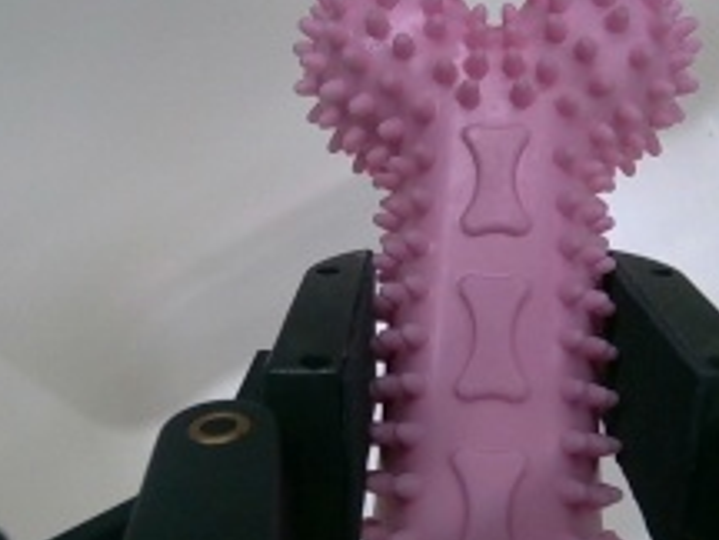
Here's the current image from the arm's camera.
For this image, determine the depth of the spot at pixel column 480, row 418. Measure in millimetres. 81 millimeters
Estimate the camera's range to the spot at pixel column 101, row 131. Measure in millimetres. 191 millimeters
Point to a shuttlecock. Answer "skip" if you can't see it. skip
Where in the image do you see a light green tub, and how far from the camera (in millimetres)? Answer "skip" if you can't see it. skip
